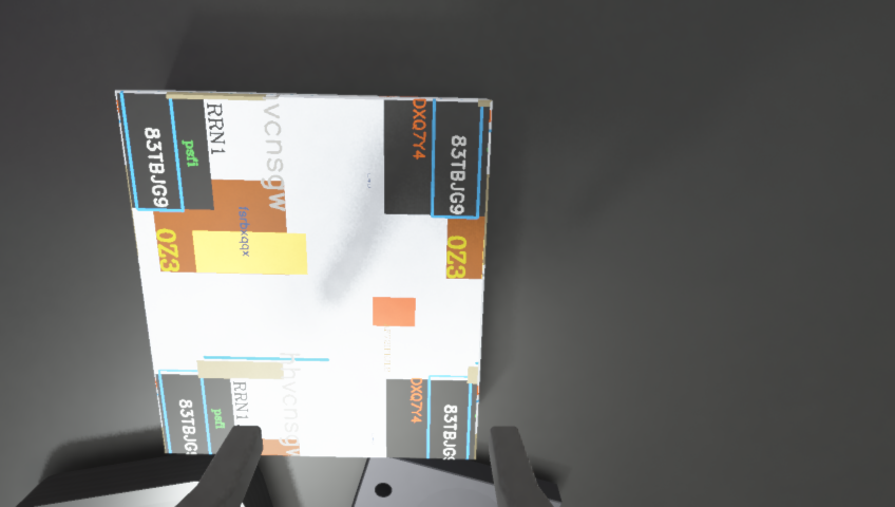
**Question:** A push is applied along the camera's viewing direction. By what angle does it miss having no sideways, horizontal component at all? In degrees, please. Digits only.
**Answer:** 17

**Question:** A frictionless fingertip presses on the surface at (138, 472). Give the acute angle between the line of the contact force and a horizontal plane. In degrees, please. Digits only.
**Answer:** 0

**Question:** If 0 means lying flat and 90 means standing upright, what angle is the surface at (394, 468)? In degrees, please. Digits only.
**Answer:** 0

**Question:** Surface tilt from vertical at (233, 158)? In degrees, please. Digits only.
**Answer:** 90

